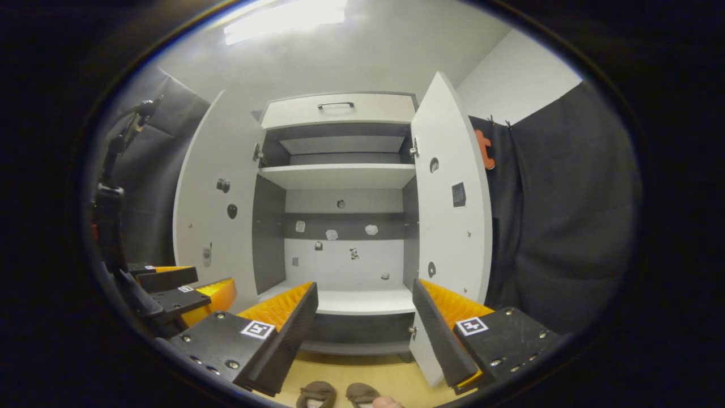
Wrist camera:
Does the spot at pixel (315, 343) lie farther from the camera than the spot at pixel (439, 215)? yes
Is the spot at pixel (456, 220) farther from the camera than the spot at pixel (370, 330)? no
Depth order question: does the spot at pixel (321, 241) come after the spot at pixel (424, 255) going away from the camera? yes
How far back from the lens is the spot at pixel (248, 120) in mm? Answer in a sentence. In camera coordinates, the spot at pixel (248, 120) has a depth of 375 millimetres.
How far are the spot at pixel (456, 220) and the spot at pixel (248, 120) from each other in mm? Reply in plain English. Straight-line distance, the spot at pixel (456, 220) to the spot at pixel (248, 120): 565 millimetres.
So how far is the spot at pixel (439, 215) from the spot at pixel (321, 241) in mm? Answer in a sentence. The distance from the spot at pixel (439, 215) to the spot at pixel (321, 241) is 522 millimetres.
